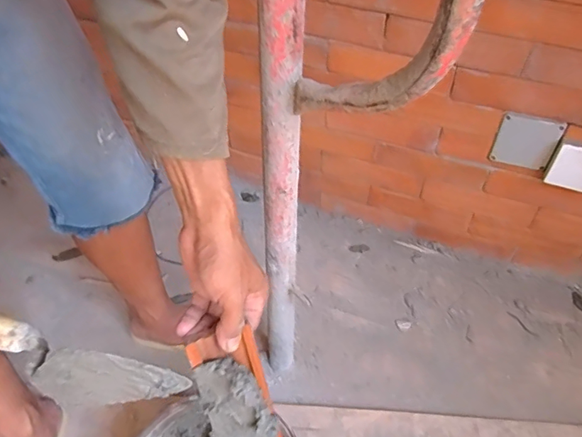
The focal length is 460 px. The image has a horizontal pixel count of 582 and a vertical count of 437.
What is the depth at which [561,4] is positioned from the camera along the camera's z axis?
2.117 feet

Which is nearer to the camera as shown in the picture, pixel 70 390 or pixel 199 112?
pixel 199 112

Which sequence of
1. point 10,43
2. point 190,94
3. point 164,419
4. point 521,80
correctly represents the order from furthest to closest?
point 521,80 → point 164,419 → point 10,43 → point 190,94

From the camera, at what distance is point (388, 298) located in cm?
95.7

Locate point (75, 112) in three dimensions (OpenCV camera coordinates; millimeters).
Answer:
(-248, -121, 549)

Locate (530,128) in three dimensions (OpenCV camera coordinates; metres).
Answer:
(0.421, -0.157, 0.788)

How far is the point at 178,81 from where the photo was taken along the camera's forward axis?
36.5cm

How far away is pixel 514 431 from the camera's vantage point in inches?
29.68

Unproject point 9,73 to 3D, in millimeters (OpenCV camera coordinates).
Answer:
(-289, -149, 496)

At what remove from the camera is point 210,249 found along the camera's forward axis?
391 millimetres

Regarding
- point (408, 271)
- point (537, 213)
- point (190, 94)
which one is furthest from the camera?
point (408, 271)

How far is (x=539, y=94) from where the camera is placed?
74.3 centimetres

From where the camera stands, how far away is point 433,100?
0.831m

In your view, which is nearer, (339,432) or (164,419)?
(164,419)

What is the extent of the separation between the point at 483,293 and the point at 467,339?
12.9 cm

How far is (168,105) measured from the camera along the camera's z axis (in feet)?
1.231

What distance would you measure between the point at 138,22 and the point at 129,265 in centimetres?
49.0

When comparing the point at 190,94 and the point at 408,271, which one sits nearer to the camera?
the point at 190,94

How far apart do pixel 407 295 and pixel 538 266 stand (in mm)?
306

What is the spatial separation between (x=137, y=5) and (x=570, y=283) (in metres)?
0.997

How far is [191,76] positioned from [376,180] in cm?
68.7

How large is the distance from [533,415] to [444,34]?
2.465 ft

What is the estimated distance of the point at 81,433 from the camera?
78.5 cm
